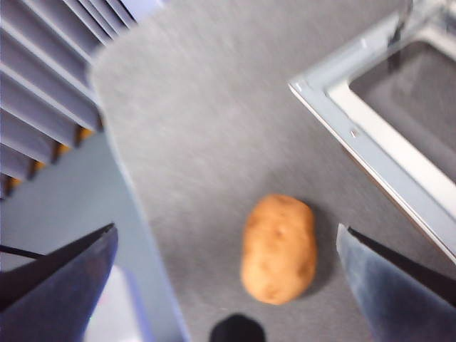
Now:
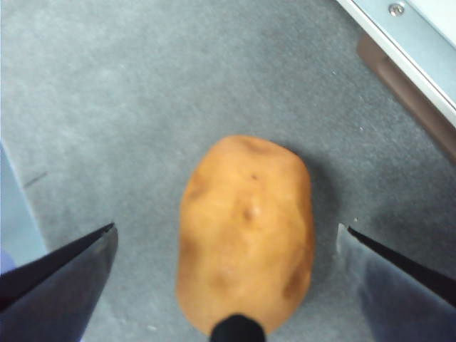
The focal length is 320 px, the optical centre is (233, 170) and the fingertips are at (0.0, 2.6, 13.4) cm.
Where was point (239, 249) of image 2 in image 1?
[274, 249]
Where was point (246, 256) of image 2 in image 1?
[278, 253]
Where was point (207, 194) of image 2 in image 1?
[258, 223]
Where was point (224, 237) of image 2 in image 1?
[267, 244]
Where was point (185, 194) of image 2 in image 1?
[245, 225]
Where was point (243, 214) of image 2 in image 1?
[276, 233]
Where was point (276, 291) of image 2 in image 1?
[293, 272]
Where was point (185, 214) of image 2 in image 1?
[246, 234]
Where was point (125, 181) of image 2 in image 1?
[208, 221]
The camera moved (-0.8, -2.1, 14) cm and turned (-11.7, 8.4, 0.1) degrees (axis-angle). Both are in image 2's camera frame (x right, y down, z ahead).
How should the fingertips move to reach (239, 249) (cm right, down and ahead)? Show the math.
Match in image 1: (274, 249)
Lens distortion: small
With the camera's turn undone = (274, 249) rotated by (11.7, -8.4, -0.1) degrees = (226, 182)
Parallax in y = 182 - 249 = -67 px
Pixels from centre = 182 - 170 = 12 px
Depth = (focal length * move down - pixels from centre * move ahead) / parallax = (320 * (-2.1) - 12 * 14) / (-67) = (-672 - 168) / (-67) = -840 / (-67) = 12.5 cm
Right of the camera = (x - centre x) * depth / focal length = (239 - 233) * 12.5 / 320 = 0.2 cm
Down from the camera = (y - centre y) * depth / focal length = (249 - 170) * 12.5 / 320 = 3.1 cm
Offset = (right, down, depth) - fingertips = (0.2, 3.1, 12.5) - (0.0, 2.6, 13.4) = (0.2, 0.5, -0.9) cm
Would closing now pinch that exact spot? yes
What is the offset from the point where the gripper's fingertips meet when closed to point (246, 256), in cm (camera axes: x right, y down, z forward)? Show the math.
Match in image 1: (278, 253)
Lens distortion: small
With the camera's turn undone = (278, 253) rotated by (11.7, -8.4, -0.1) degrees = (230, 185)
Parallax in y = 185 - 256 = -71 px
Pixels from centre = 185 - 170 = 15 px
Depth = (focal length * move down - pixels from centre * move ahead) / parallax = (320 * (-2.1) - 15 * 14) / (-71) = (-672 - 210) / (-71) = -882 / (-71) = 12.4 cm
Right of the camera = (x - centre x) * depth / focal length = (246 - 233) * 12.4 / 320 = 0.5 cm
Down from the camera = (y - centre y) * depth / focal length = (256 - 170) * 12.4 / 320 = 3.3 cm
Offset = (right, down, depth) - fingertips = (0.5, 3.3, 12.4) - (0.0, 2.6, 13.4) = (0.5, 0.7, -1.0) cm
Would closing now pinch that exact spot? yes
